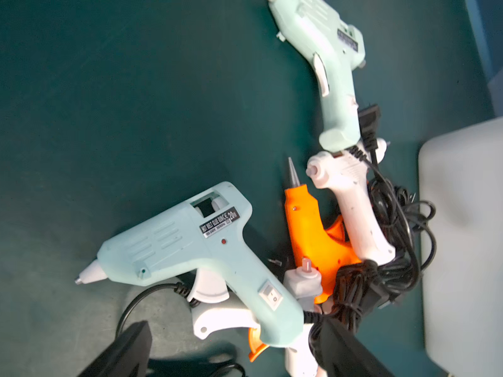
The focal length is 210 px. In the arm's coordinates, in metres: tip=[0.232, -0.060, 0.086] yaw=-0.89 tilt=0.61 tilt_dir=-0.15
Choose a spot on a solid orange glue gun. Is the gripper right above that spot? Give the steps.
Solid orange glue gun: at (318, 244)
Spot straight below the gripper: (206, 284)
Offset right in the picture ≈ 0.101 m
Offset up in the picture ≈ 0.011 m
Picture right, in the arm's axes = (cos(yaw), sin(yaw)) = (cos(-0.89), sin(-0.89)) = (0.629, -0.777)
Picture up, in the arm's axes = (-sin(yaw), cos(yaw)) = (0.777, 0.629)
Move = offset right × picture right + offset up × picture up = 0.101 × (0.629, -0.777) + 0.011 × (0.777, 0.629) = (0.072, -0.072) m
Goal = tip + move = (0.232, -0.060) + (0.072, -0.072) = (0.304, -0.132) m
Length of the move = √(0.072² + (-0.072)²) = 0.102 m
Lined up (within 0.02 m)? 0.102 ≥ 0.02, so no
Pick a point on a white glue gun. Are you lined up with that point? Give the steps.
White glue gun: at (339, 174)
Spot straight below the gripper: (206, 284)
Offset right in the picture ≈ 0.122 m
Offset up in the picture ≈ 0.066 m
Picture right, in the arm's axes = (cos(yaw), sin(yaw)) = (cos(-0.89), sin(-0.89)) = (0.629, -0.777)
Picture up, in the arm's axes = (-sin(yaw), cos(yaw)) = (0.777, 0.629)
Move = offset right × picture right + offset up × picture up = 0.122 × (0.629, -0.777) + 0.066 × (0.777, 0.629) = (0.128, -0.053) m
Goal = tip + move = (0.232, -0.060) + (0.128, -0.053) = (0.360, -0.113) m
Length of the move = √(0.128² + (-0.053)²) = 0.139 m
Lined up (within 0.02 m)? 0.139 ≥ 0.02, so no
